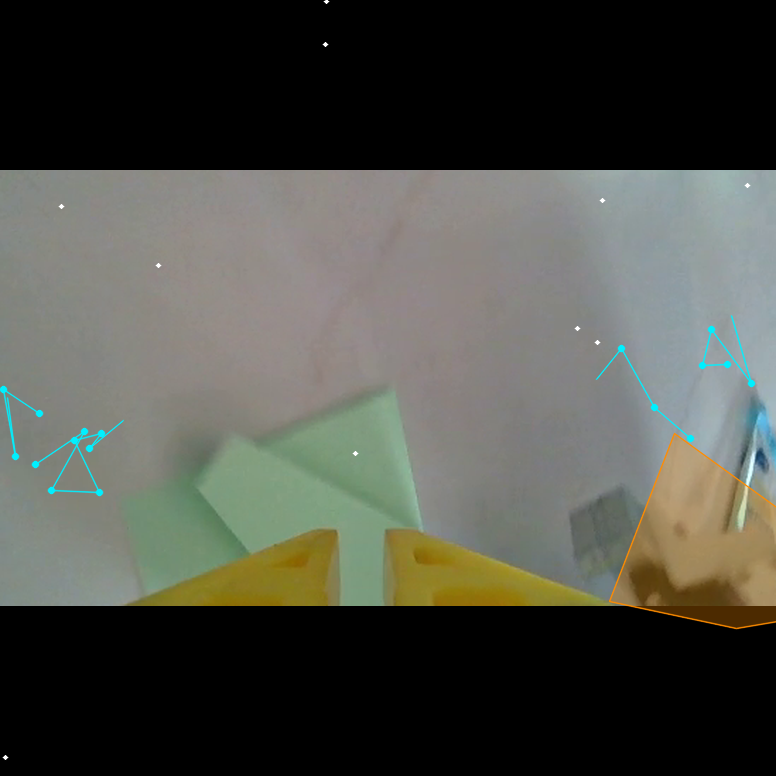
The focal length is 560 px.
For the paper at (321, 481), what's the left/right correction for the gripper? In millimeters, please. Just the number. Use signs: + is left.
+12
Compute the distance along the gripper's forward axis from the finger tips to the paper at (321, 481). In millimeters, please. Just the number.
77
